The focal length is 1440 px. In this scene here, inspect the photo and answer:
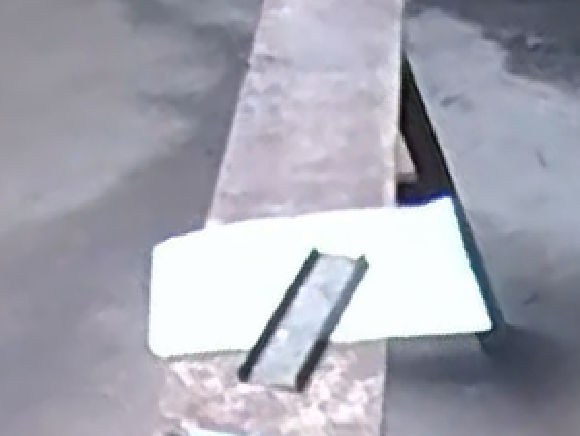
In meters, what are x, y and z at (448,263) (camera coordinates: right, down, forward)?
(0.106, 0.030, 0.949)

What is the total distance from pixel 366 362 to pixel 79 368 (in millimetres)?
861

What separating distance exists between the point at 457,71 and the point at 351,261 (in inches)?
54.01

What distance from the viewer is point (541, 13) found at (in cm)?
239.5

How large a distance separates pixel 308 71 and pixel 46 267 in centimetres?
81.7

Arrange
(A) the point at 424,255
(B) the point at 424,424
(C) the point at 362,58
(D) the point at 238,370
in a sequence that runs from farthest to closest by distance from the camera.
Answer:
1. (B) the point at 424,424
2. (C) the point at 362,58
3. (A) the point at 424,255
4. (D) the point at 238,370

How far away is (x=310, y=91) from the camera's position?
118.8 centimetres

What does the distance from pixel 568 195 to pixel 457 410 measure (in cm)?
45.6

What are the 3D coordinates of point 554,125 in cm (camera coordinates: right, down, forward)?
(38.7, -13.6, 208.8)

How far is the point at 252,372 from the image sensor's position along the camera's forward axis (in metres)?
0.851

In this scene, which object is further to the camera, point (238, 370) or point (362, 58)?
point (362, 58)

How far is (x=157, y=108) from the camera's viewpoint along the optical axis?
234.6cm

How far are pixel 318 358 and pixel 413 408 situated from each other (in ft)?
2.450

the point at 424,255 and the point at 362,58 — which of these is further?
the point at 362,58

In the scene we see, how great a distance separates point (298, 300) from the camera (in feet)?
2.997

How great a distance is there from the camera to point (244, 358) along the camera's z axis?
86.4cm

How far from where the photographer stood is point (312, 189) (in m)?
1.053

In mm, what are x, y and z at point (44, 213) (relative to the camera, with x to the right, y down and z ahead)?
(-345, -6, 2038)

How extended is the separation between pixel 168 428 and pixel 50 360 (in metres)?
0.898

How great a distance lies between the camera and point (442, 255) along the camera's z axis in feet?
3.138

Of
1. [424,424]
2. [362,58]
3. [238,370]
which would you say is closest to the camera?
[238,370]

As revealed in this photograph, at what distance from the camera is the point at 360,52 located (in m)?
1.240

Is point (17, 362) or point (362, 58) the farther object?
point (17, 362)
